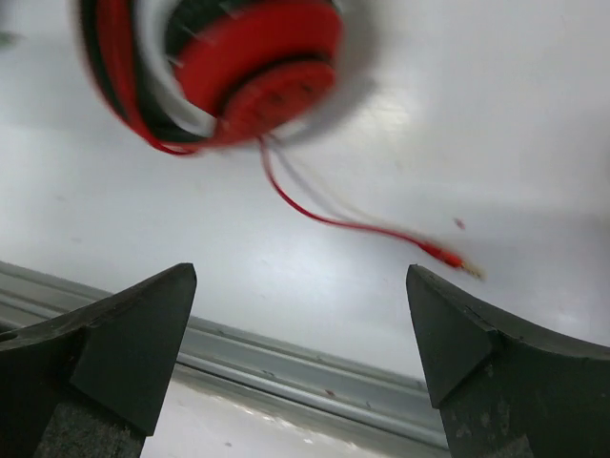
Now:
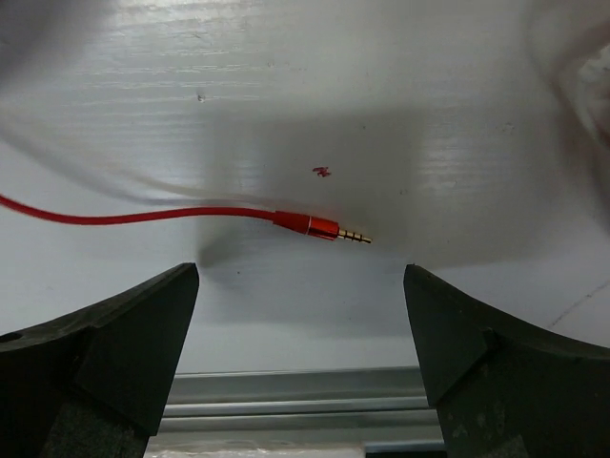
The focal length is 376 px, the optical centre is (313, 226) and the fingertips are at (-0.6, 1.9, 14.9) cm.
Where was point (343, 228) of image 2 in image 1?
[465, 264]
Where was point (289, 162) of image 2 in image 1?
[441, 214]
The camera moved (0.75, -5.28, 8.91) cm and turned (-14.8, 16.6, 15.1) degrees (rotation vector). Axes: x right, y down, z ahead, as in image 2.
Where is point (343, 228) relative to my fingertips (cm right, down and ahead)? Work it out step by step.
In image 1: (465, 264)
Lens distortion: small
With the camera's turn undone = (465, 264) rotated by (14.8, -16.6, -15.1) degrees = (343, 142)
Parallax in y = 142 - 228 = -86 px
Pixels from centre = 142 - 226 = -84 px
Depth = (focal length · move down - pixels from centre · move ahead) / parallax = (376 · (-5.28) - (-84) · 8.91) / (-86) = (-1985.28 - (-748.44)) / (-86) = -1236.84 / (-86) = 14.4 cm
Right of the camera = (x - centre x) · depth / focal length = (343 - 313) · 14.4 / 376 = 1.1 cm
Down from the camera = (y - centre y) · depth / focal length = (228 - 226) · 14.4 / 376 = 0.1 cm
From the fingertips = (right, down, depth) - fingertips = (1.1, 0.1, 14.4) - (-0.6, 1.9, 14.9) = (1.7, -1.8, -0.5) cm
If I closed now, would that point be between the fingertips? maybe
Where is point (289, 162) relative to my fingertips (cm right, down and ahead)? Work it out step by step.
In image 1: (441, 214)
Lens distortion: small
With the camera's turn undone = (441, 214) rotated by (14.8, -16.6, -15.1) degrees = (311, 98)
Parallax in y = 98 - 162 = -64 px
Pixels from centre = 98 - 226 = -128 px
Depth = (focal length · move down - pixels from centre · move ahead) / parallax = (376 · (-5.28) - (-128) · 8.91) / (-64) = (-1985.28 - (-1140.48)) / (-64) = -844.8 / (-64) = 13.2 cm
Right of the camera = (x - centre x) · depth / focal length = (289 - 313) · 13.2 / 376 = -0.8 cm
Down from the camera = (y - centre y) · depth / focal length = (162 - 226) · 13.2 / 376 = -2.2 cm
From the fingertips = (right, down, depth) - fingertips = (-0.8, -2.2, 13.2) - (-0.6, 1.9, 14.9) = (-0.2, -4.1, -1.7) cm
If I closed now, would that point be between the fingertips? no
